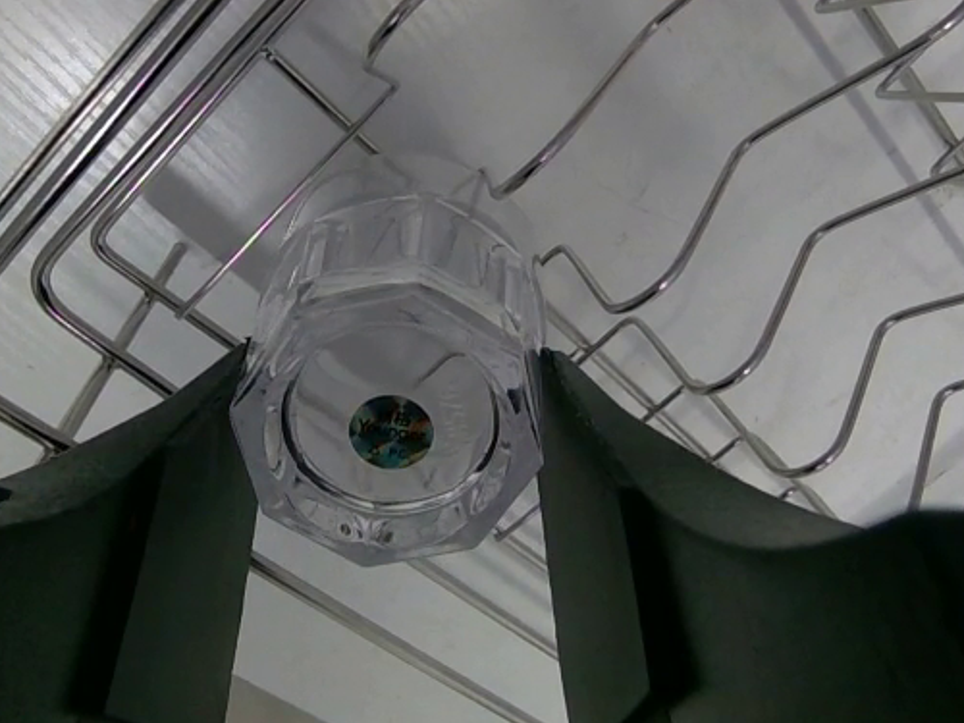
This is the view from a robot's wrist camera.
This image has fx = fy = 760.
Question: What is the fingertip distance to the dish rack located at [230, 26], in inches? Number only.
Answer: 3.9

